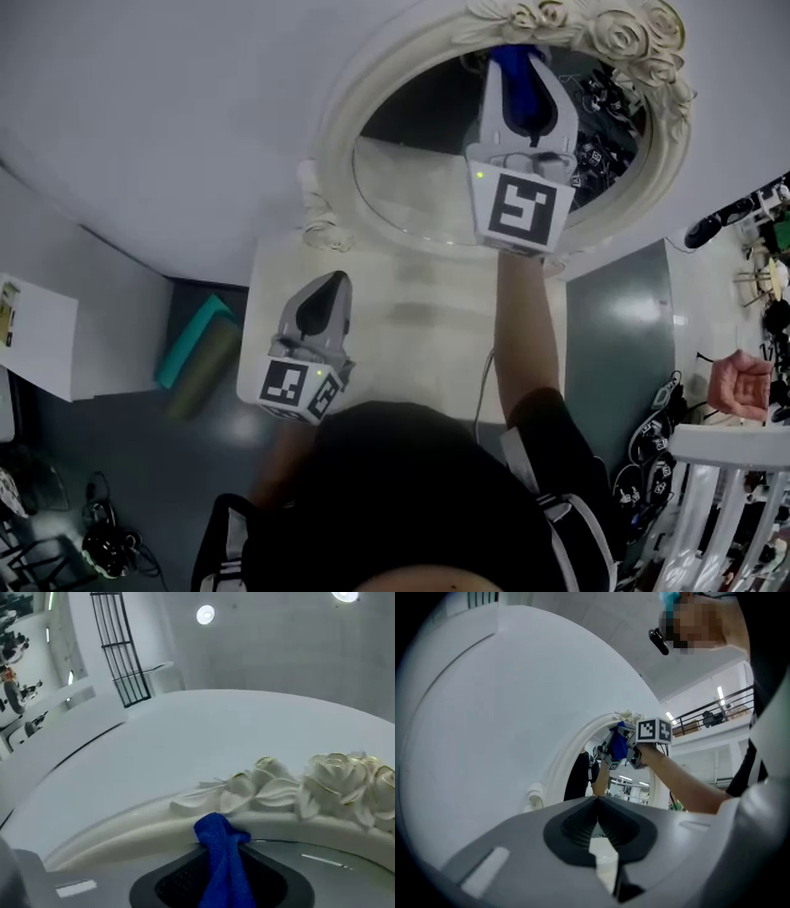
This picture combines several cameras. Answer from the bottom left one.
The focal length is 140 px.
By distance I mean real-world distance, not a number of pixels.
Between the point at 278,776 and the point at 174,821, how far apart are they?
0.316 ft

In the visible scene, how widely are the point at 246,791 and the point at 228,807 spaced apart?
2.0cm

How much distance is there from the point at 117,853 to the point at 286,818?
0.151 meters

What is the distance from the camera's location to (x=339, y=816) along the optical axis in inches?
2.30

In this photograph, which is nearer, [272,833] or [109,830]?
[272,833]

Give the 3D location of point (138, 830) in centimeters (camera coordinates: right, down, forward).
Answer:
(-5.6, 7.0, 10.9)

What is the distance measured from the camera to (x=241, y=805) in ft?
0.317

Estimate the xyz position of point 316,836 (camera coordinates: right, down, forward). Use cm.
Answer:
(8.6, 6.2, 6.4)

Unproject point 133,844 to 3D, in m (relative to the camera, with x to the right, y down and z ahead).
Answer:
(-0.061, 0.081, 0.103)

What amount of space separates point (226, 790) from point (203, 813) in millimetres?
28

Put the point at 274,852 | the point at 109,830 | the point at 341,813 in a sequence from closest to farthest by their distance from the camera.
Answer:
the point at 341,813 → the point at 274,852 → the point at 109,830

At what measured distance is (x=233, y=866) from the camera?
0.220ft

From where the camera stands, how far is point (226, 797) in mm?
105

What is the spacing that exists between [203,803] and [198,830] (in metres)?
0.023

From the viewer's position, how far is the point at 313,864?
0.214 feet

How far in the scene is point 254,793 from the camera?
9.8 cm

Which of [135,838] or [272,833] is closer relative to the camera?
[272,833]

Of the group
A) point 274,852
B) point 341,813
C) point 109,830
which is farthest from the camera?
point 109,830

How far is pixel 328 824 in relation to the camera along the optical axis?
0.201 ft

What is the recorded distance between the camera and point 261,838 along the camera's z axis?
0.286ft

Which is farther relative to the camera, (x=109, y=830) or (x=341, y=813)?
(x=109, y=830)

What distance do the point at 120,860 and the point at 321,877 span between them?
188 mm

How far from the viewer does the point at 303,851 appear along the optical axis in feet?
0.240
